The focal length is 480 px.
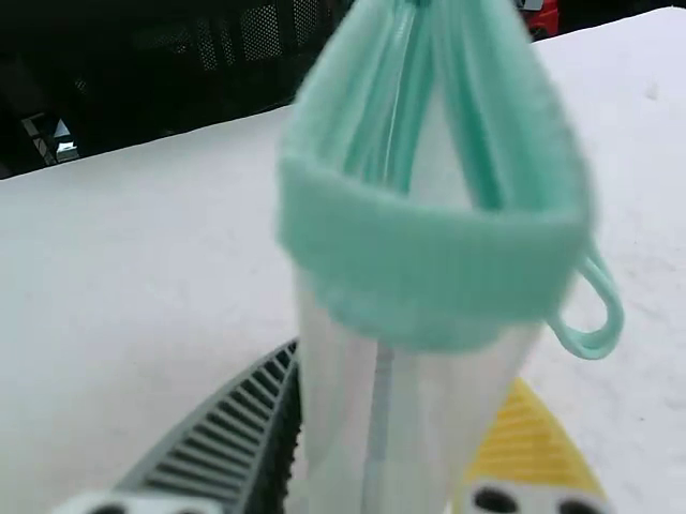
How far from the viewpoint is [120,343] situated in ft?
0.993

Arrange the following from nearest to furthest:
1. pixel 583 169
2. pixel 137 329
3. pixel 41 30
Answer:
1. pixel 137 329
2. pixel 583 169
3. pixel 41 30

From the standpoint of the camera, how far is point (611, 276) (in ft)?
1.022

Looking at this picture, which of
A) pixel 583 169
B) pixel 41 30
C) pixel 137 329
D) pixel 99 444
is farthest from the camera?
pixel 41 30

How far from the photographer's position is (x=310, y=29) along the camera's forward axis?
58.8 cm

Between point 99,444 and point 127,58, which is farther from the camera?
point 127,58

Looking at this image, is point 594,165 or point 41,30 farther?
point 41,30

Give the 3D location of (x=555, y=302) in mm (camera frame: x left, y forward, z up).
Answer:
(-128, 292, -28)

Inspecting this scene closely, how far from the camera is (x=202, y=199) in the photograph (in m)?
0.396

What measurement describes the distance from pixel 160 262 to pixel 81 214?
0.312 feet

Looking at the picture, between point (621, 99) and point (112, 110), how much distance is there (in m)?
0.552

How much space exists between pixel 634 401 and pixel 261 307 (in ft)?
0.715

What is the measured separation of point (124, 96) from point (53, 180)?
188 mm

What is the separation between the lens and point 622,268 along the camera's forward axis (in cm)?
31.7

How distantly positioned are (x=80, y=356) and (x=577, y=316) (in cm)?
30.2

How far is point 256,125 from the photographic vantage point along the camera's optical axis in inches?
18.26

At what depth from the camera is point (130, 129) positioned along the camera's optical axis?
60.1 cm

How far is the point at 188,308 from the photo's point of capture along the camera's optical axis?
31.8 centimetres

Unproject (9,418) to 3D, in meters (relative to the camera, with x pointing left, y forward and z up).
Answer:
(0.187, 0.271, -0.091)

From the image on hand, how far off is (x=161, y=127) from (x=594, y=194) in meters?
0.496

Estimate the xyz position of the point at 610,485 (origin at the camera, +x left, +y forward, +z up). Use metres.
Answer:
(-0.125, 0.225, -0.107)

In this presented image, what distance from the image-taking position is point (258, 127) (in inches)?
18.20
